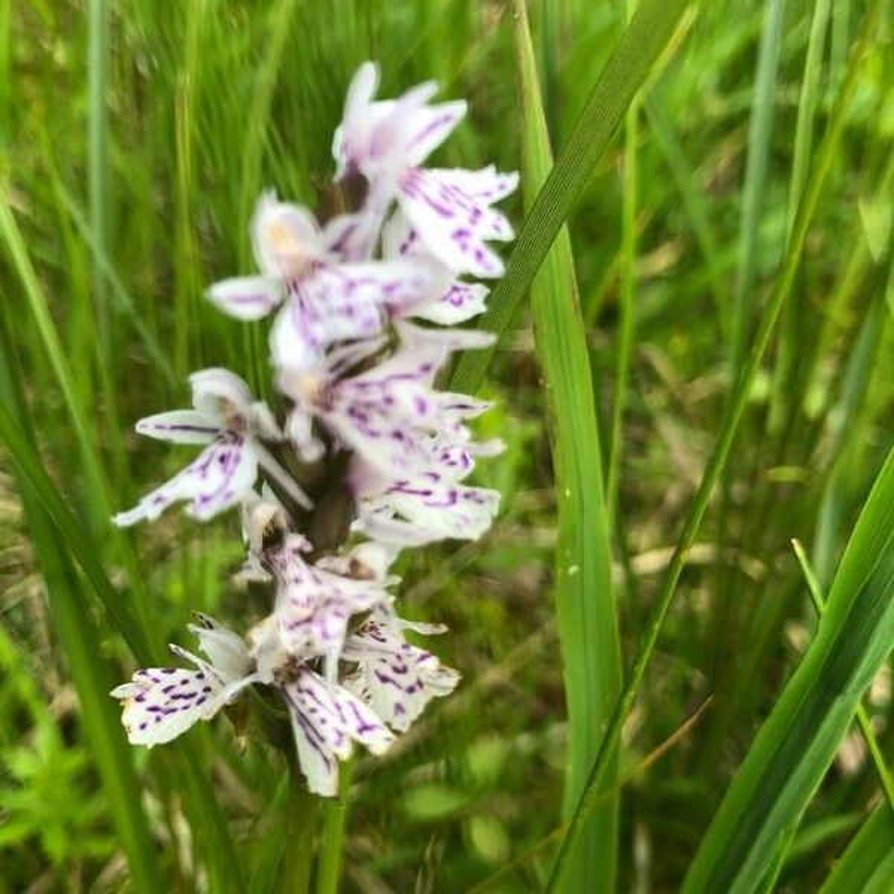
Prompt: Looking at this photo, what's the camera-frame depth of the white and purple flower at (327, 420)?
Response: 140 millimeters

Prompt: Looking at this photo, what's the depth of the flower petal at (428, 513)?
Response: 151 millimeters

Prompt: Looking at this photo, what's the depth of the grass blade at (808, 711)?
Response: 169 millimeters

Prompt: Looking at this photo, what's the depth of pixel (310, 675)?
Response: 149 millimeters

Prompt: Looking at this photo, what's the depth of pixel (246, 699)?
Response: 156 millimeters

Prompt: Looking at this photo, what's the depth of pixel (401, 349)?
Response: 142 millimeters

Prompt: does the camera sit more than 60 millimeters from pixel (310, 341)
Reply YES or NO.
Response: YES

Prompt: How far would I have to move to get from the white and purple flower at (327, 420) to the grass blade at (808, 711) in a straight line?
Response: 61 millimeters

